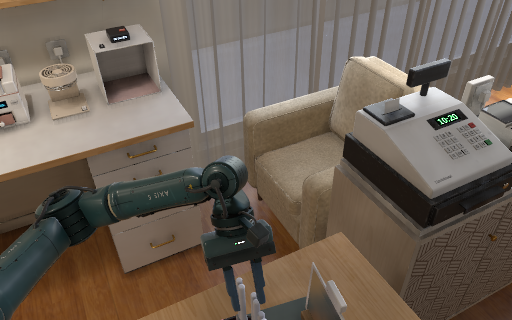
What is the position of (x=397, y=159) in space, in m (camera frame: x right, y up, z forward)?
(0.414, 0.001, 1.241)

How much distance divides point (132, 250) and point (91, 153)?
2.045 feet

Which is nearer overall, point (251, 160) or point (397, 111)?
point (397, 111)

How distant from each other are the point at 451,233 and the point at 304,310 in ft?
2.029

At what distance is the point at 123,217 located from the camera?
2.334 ft

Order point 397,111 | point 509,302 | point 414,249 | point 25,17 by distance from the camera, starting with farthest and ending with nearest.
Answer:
point 509,302 > point 25,17 > point 397,111 > point 414,249

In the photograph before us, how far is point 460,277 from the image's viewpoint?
1.545 m

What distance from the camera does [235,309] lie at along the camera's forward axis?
2.259 feet

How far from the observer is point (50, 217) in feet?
2.267

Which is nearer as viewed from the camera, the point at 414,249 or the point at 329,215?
the point at 414,249

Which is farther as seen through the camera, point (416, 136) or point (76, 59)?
point (76, 59)

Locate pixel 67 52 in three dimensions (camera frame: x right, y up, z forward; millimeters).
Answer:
(-874, 498, 1965)

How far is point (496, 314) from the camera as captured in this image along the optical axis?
188.8cm

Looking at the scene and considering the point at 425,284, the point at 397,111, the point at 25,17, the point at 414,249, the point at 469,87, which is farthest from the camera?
the point at 25,17

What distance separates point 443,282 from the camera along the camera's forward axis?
58.71 inches

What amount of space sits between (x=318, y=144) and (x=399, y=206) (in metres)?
0.940

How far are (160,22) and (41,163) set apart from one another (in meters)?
0.957

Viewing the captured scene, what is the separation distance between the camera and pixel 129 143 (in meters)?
1.626

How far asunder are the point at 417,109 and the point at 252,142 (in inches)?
37.86

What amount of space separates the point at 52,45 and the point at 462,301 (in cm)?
207.7

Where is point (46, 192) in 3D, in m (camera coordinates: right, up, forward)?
(-1.148, -0.178, 2.322)

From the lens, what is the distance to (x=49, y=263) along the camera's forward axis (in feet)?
2.109

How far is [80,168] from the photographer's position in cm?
233.8
